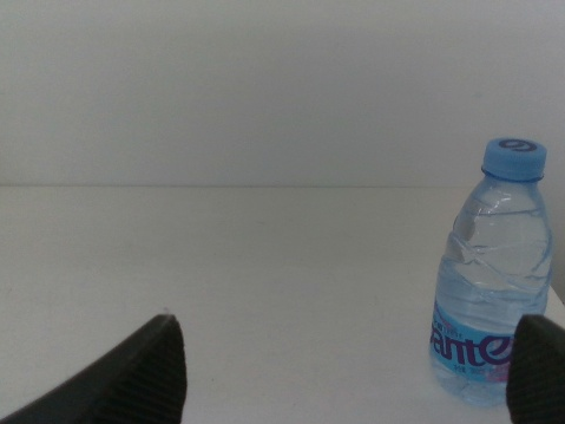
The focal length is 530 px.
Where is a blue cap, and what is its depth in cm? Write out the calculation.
Location: (514, 155)
Edges: (484, 155), (543, 163)
Size in pixels = √((543 − 484)² + (163 − 155)²) = 60 px
Actual size ≈ 2.9 cm
Distance = focal length × actual size / size in pixels = 530 × 2.9 / 60 = 25.6 cm
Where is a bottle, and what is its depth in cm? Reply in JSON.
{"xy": [493, 273], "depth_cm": 29.5}
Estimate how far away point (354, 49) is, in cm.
57.0
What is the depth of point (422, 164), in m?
0.630
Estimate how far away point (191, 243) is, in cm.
51.6
